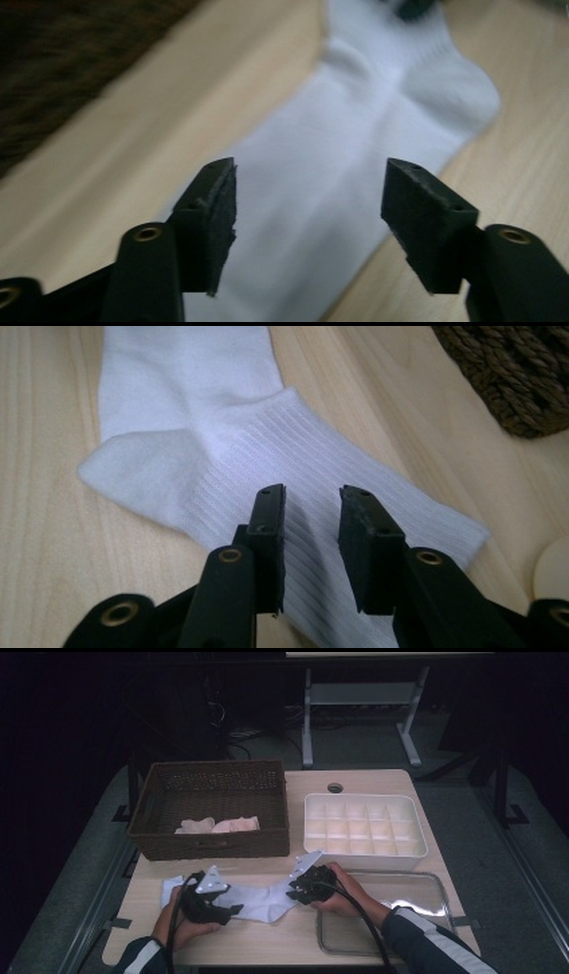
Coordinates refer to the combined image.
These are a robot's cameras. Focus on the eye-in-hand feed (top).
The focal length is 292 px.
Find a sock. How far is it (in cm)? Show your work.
Position in the image: (375, 114)
Endpoints: (264, 120), (387, 227)
Size in pixels = sqrt((387 - 264)**2 + (227 - 120)**2) = 163 px
Actual size ~ 8.0 cm
Depth = focal length * actual size / size in pixels = 292 * 8.0 / 163 = 14.3 cm
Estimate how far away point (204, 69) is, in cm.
16.9
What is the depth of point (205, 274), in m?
0.070
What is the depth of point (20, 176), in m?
0.147
